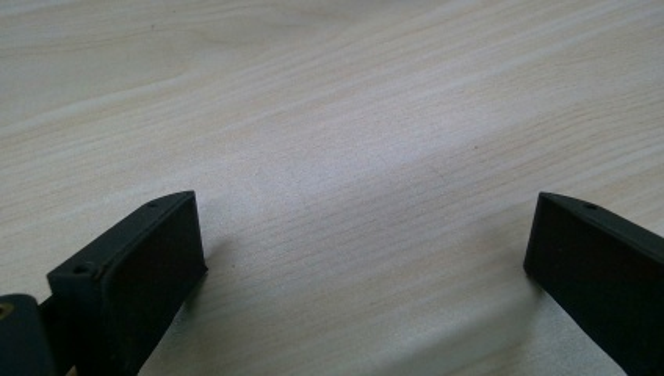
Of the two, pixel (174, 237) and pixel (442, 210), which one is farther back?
pixel (442, 210)
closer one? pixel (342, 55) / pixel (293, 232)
pixel (293, 232)
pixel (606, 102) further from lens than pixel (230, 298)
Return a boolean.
true
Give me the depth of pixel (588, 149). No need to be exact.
117 millimeters
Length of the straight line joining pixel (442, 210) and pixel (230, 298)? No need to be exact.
73 millimeters
